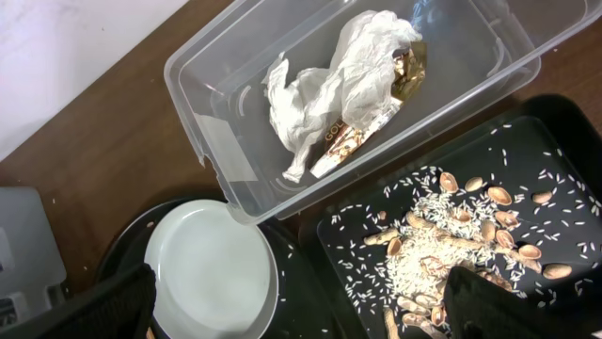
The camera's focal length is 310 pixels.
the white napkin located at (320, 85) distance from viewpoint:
13.1 in
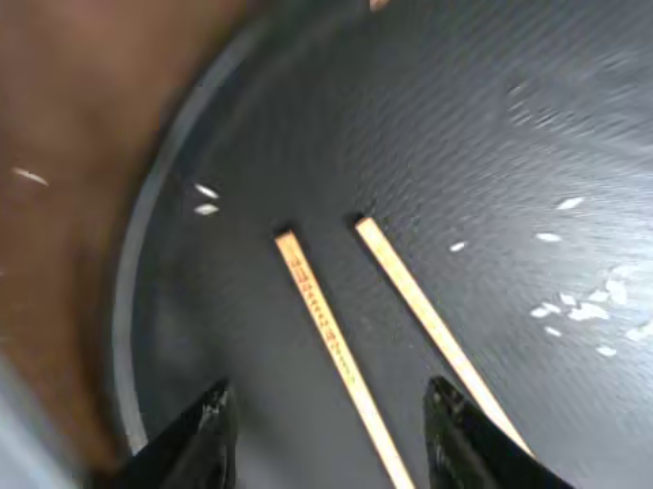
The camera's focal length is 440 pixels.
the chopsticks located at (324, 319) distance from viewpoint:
7.8 in
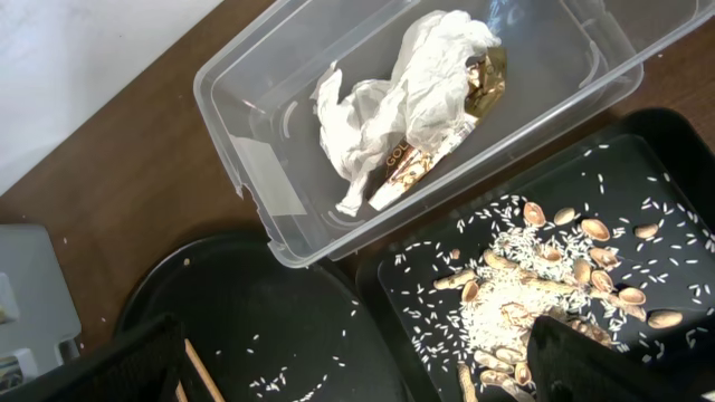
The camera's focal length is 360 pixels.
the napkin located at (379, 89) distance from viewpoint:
13.2 in
